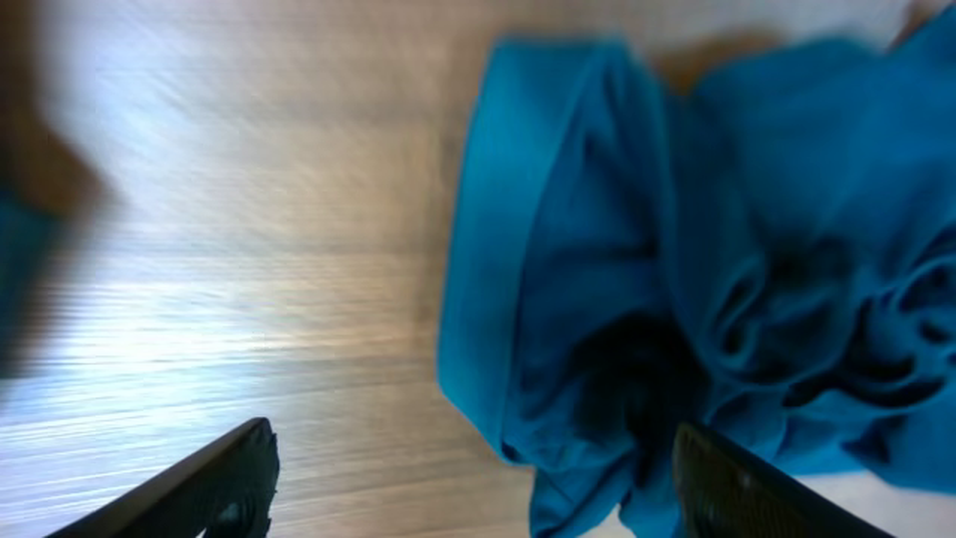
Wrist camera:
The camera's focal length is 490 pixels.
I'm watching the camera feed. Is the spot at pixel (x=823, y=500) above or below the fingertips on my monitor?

below

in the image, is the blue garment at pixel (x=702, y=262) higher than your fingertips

yes

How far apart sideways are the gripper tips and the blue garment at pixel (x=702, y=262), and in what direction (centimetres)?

9.9 centimeters to the right

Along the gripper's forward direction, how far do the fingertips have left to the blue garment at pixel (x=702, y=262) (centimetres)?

12.2 centimeters

